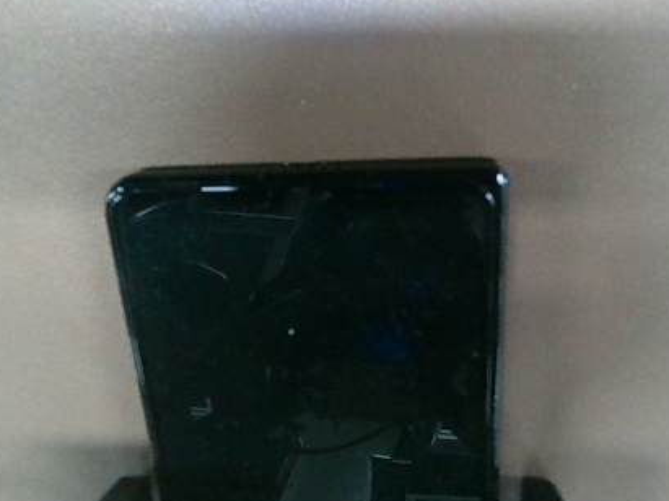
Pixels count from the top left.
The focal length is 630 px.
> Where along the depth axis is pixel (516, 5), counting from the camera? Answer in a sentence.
It's roughly 11 cm from the lens.
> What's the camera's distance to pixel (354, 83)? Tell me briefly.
11 cm, roughly.
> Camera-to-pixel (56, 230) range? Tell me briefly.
Maybe 13 cm.
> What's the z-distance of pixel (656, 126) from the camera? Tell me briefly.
Close to 11 cm.
